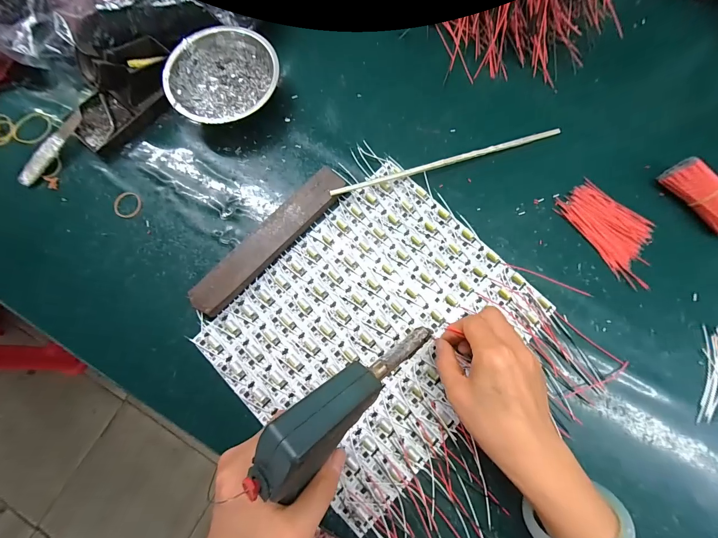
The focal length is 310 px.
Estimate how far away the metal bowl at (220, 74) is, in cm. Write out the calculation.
Edge pixels: (161, 76), (279, 76)
True span ≈ 13.9 cm
Apparent span = 279 - 161 = 118 px
Distance = focal length * true span / apparent span = 310 * 13.9 / 118 = 36.5 cm
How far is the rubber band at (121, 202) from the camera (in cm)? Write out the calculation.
Edge pixels: (112, 205), (142, 205)
True span ≈ 3.4 cm
Apparent span = 142 - 112 = 30 px
Distance = focal length * true span / apparent span = 310 * 3.4 / 30 = 35.1 cm
